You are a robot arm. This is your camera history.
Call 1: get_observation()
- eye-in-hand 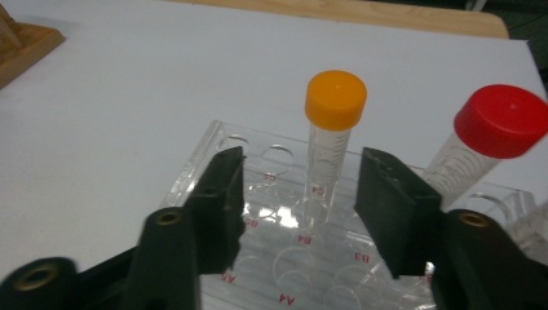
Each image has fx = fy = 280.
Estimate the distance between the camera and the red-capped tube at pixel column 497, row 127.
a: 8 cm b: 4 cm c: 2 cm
a
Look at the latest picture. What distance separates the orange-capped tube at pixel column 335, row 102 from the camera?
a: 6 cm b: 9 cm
b
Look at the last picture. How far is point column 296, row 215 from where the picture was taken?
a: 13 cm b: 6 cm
a
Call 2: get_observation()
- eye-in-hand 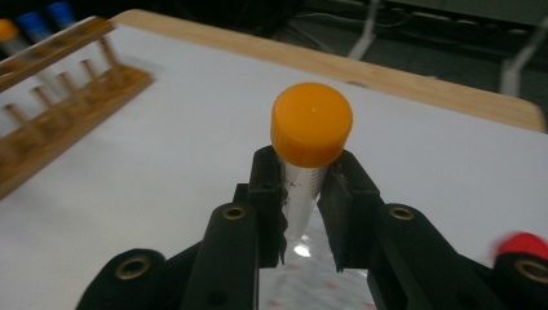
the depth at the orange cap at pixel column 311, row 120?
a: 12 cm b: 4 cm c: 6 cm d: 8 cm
c
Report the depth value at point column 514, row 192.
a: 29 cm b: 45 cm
a
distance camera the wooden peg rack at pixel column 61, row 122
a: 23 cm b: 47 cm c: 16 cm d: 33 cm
d
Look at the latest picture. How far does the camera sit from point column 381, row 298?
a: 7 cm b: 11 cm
a
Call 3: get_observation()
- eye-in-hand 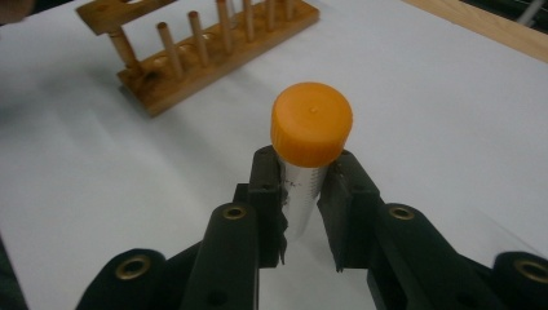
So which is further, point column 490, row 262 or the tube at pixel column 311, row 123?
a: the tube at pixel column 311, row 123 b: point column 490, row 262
b
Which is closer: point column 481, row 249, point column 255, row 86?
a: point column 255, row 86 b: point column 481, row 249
b
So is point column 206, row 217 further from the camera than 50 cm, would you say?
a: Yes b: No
b
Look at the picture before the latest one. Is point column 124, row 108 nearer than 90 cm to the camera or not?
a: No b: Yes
b
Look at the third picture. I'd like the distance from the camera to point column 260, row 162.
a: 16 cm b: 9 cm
b
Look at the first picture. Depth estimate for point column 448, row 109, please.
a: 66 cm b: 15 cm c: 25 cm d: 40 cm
c
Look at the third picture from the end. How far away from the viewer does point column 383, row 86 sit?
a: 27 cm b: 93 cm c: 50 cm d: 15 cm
a
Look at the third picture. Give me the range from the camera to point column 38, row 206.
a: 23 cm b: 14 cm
a
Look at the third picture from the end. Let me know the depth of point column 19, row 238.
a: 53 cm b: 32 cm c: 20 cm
c
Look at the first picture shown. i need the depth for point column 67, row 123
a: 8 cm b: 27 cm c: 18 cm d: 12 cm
b
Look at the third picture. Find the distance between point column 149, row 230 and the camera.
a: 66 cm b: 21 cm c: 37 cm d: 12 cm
b
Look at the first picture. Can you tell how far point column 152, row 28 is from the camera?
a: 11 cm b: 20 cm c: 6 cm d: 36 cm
d
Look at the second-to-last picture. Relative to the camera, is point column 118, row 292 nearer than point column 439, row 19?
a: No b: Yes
b
